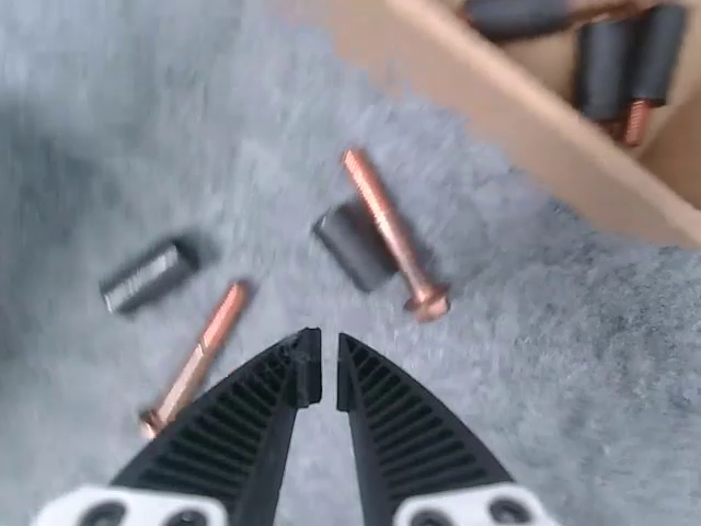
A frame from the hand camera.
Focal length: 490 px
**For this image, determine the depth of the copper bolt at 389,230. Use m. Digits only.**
0.193

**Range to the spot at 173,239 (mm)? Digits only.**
190

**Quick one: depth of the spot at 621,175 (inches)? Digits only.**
5.3

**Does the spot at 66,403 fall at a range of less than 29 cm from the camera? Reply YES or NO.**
YES

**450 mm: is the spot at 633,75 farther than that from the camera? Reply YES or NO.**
NO

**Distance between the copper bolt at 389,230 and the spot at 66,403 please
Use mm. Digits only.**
153

